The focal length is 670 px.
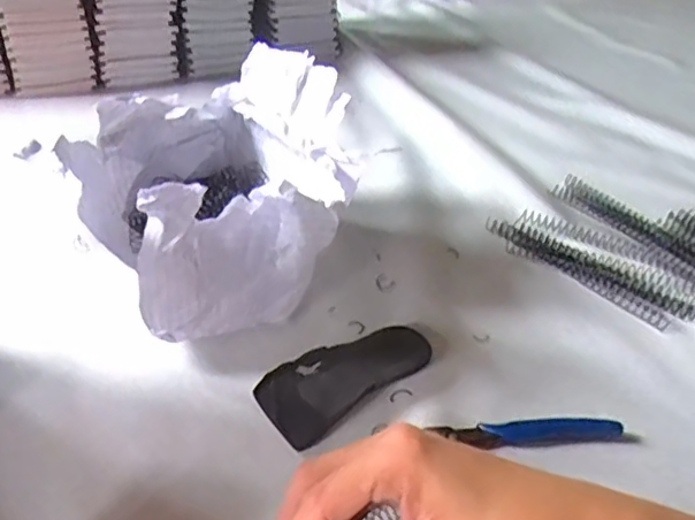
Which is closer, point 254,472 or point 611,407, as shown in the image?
point 254,472

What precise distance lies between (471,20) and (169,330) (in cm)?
75.7

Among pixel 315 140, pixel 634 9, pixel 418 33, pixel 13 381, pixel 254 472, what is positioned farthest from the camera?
pixel 634 9

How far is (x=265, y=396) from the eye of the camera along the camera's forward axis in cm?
43.4

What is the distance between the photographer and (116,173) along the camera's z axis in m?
0.541

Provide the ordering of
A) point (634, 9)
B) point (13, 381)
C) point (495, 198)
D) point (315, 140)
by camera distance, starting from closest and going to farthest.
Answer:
1. point (13, 381)
2. point (315, 140)
3. point (495, 198)
4. point (634, 9)

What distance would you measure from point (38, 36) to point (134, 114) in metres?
0.265

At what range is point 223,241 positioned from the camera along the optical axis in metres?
0.425

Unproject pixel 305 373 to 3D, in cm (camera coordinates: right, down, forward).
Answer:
(-2.8, 7.6, 44.9)

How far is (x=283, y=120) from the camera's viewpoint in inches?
20.76

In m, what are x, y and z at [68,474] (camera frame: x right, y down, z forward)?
(-0.165, 0.127, 0.396)

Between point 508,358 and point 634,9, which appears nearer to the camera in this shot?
point 508,358

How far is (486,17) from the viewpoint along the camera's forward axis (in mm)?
1018

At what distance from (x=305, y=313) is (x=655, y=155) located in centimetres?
44.0

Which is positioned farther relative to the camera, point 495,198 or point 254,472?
point 495,198

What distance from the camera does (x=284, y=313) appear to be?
0.490 m

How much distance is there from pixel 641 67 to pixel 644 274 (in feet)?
1.679

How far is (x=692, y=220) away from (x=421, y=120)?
29.1 cm

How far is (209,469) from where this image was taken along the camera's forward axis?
15.71 inches

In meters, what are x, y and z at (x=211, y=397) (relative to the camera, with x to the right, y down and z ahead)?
(-0.090, 0.090, 0.441)

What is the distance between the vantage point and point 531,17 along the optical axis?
3.451ft

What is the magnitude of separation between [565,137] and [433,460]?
1.877 ft

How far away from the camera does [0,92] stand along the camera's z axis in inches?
28.92
